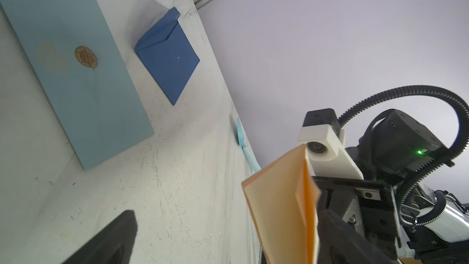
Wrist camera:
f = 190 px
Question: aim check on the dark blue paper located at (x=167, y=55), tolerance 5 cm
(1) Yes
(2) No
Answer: (2)

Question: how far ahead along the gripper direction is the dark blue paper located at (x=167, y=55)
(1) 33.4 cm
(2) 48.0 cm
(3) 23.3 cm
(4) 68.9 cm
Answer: (1)

